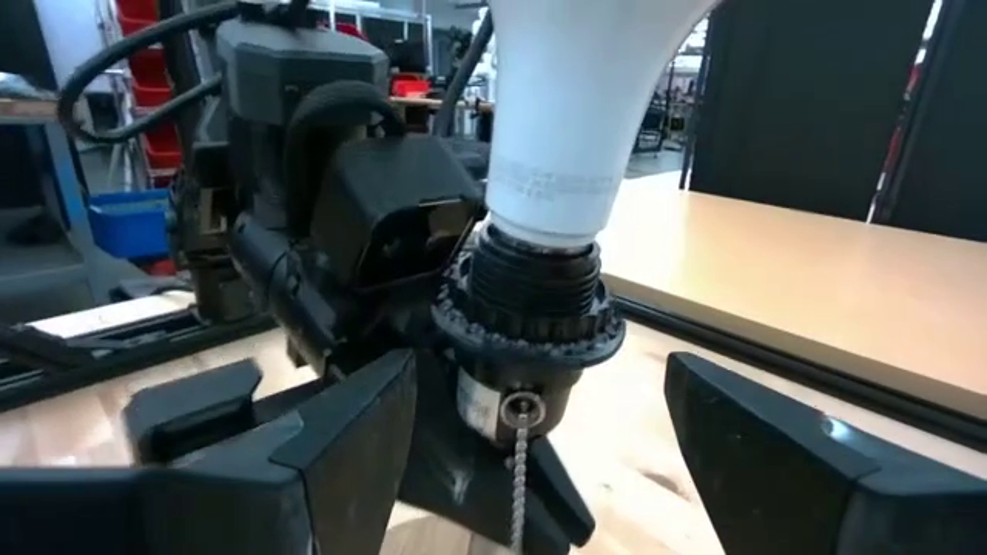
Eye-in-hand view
Question: Quick one: depth of the white lightbulb? Give it in cm. No need to be exact.
Answer: 11 cm

Question: lateral/vertical alignment correction for the white lightbulb
Give it in cm. No need to be exact.
Answer: right 1 cm, up 6 cm

